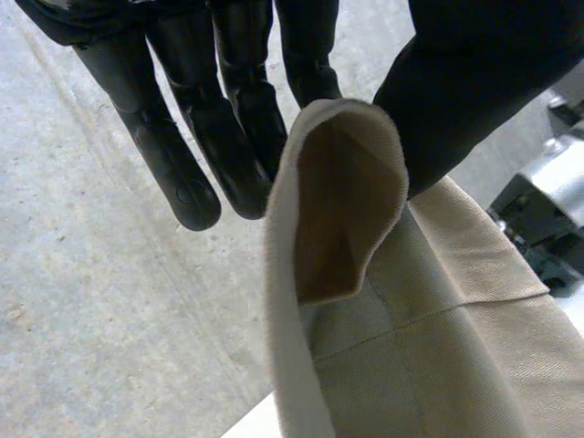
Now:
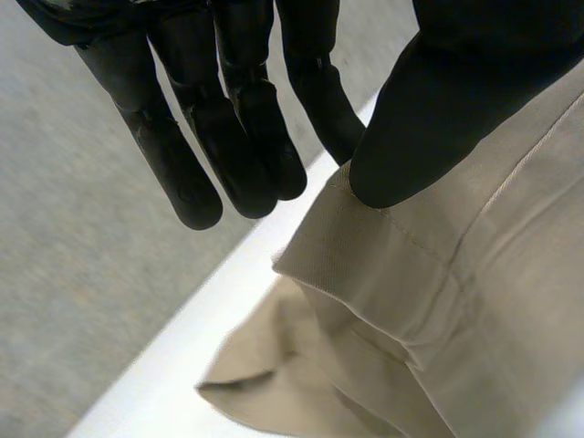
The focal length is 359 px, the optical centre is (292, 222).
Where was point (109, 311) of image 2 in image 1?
out of view
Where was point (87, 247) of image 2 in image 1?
[87, 412]
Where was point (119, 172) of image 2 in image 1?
[142, 340]
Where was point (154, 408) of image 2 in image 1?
out of view
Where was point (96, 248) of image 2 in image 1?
[95, 414]
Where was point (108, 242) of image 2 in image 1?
[109, 408]
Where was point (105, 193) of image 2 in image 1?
[123, 359]
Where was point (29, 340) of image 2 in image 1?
out of view
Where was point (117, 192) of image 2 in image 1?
[134, 359]
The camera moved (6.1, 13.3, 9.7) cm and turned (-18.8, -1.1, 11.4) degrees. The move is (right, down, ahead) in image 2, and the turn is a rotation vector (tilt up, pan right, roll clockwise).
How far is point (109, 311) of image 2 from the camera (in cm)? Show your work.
Match in image 1: out of view, so can't triangulate
Depth by eye ≈ 63.6 cm
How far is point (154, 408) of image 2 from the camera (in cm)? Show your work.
Match in image 1: out of view, so can't triangulate
Depth by eye ≈ 46.5 cm
